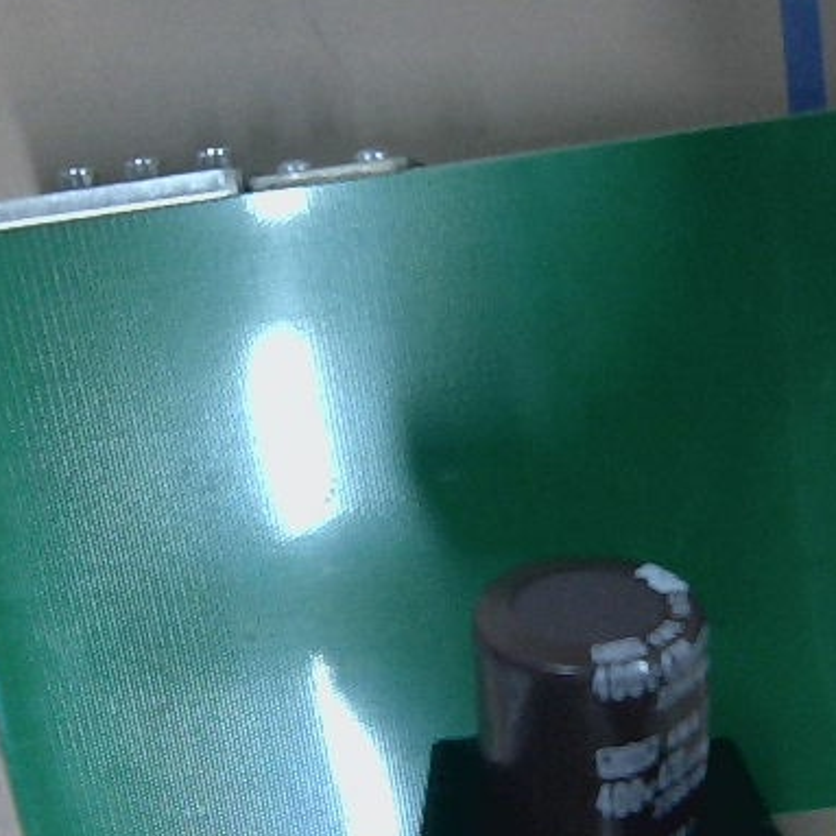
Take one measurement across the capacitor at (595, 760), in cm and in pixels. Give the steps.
Real span ~ 2.9 cm
Endpoints: (484, 763), (706, 758)
Span in the image = sqrt((706 - 484)**2 + (763 - 758)**2) = 222 px
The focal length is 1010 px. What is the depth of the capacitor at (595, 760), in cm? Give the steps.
Depth = focal length * real span / span in the image = 1010 * 2.9 / 222 = 13.2 cm
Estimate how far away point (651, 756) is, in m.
0.12
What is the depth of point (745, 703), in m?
0.22
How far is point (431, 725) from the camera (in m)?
0.22
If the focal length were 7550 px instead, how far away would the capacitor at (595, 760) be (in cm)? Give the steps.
Depth = focal length * real span / span in the image = 7550 * 2.9 / 222 = 98.6 cm
